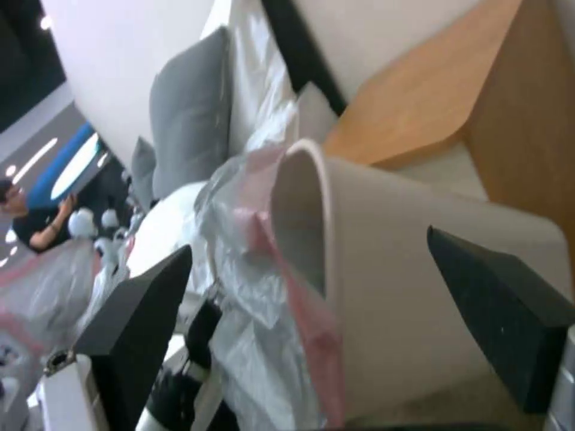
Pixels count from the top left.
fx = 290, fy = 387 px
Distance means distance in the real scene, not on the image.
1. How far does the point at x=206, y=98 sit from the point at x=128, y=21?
approx 91.9 cm
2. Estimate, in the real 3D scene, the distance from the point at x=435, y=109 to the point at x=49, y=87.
They're about 553.6 cm apart.
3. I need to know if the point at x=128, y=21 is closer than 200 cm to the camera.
yes
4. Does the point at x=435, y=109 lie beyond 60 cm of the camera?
no
